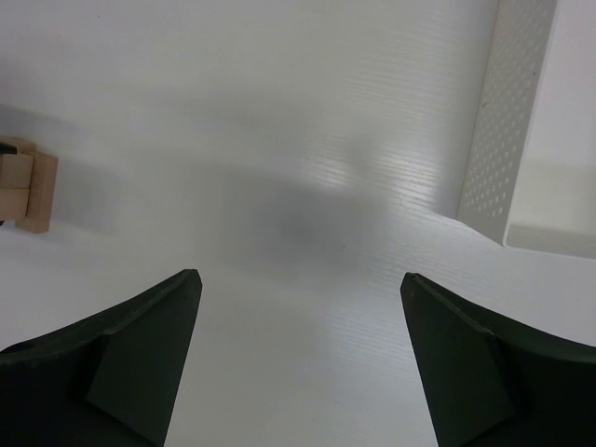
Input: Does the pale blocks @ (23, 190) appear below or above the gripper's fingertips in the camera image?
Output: In the camera image, the pale blocks @ (23, 190) is above the gripper's fingertips.
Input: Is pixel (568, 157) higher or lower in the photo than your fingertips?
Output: In the photo, pixel (568, 157) appears higher than the fingertips.
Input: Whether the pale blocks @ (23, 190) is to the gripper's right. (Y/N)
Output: N.
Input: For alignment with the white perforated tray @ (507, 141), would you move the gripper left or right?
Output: The answer is right.
